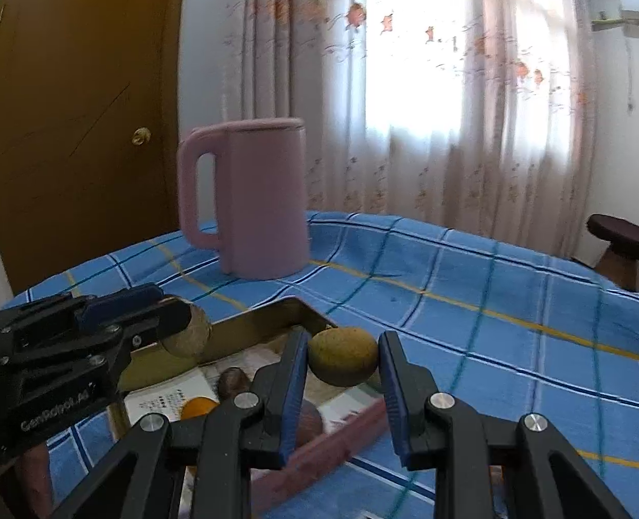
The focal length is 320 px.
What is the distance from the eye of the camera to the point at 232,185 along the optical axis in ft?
1.294

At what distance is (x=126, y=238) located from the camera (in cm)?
97.5

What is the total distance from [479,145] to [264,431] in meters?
1.433

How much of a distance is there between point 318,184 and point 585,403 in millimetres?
1009

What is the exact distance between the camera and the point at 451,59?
3.490 feet

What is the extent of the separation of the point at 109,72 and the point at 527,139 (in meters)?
1.924

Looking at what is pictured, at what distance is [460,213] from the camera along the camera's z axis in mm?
1333

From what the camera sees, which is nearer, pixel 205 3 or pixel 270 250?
pixel 270 250

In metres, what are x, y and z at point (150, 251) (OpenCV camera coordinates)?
(-0.269, -0.013, 0.451)

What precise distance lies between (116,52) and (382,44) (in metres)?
0.940

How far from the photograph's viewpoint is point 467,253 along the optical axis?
0.385 metres

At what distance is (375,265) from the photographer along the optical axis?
43.7 centimetres

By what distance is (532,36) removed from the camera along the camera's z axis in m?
1.098

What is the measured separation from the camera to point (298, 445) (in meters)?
0.168

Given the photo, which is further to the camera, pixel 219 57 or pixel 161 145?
pixel 161 145

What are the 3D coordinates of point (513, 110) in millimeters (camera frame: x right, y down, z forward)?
(952, -749, 1228)

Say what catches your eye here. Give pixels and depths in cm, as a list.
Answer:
- greenish-brown round fruit (343, 356): 10.8 cm

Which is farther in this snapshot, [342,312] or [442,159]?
[442,159]
